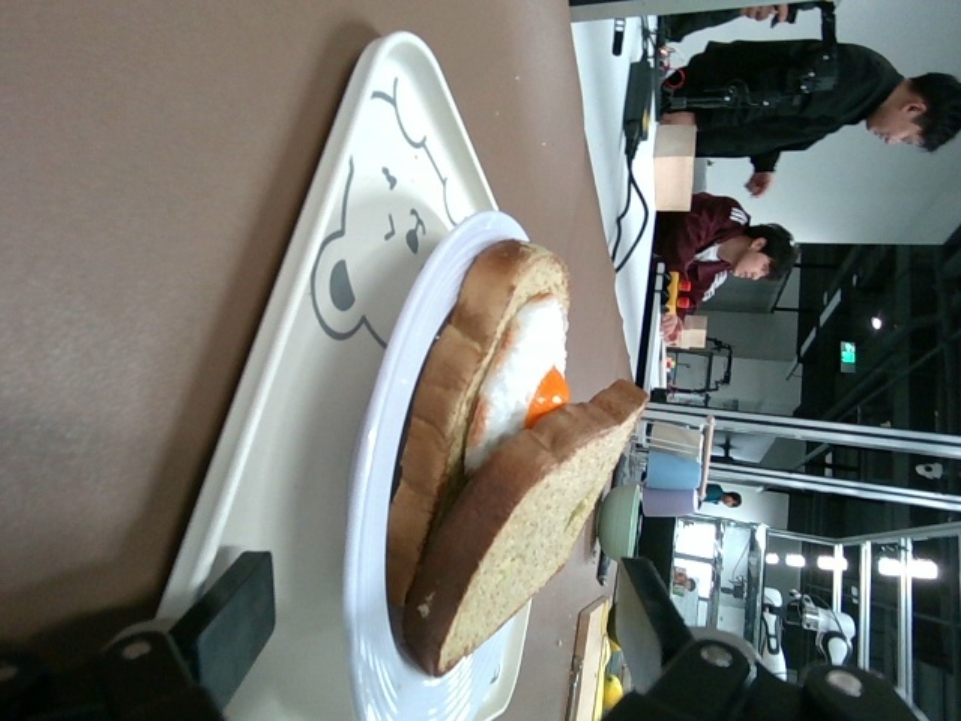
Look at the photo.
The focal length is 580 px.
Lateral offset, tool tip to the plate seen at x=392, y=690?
Left 0.020 meters
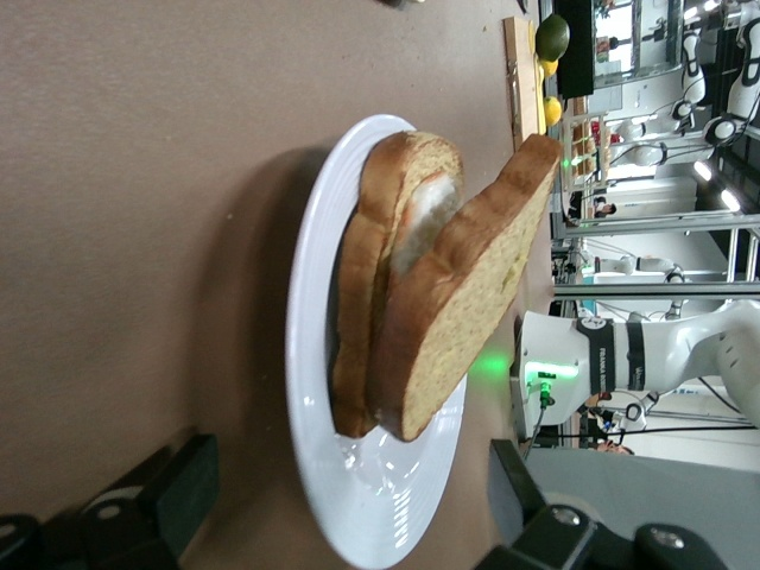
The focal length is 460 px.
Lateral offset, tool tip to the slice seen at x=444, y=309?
Right 0.033 meters
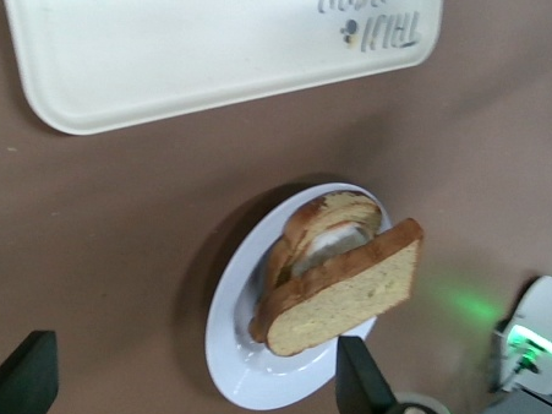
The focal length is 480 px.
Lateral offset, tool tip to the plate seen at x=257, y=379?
Right 0.037 meters
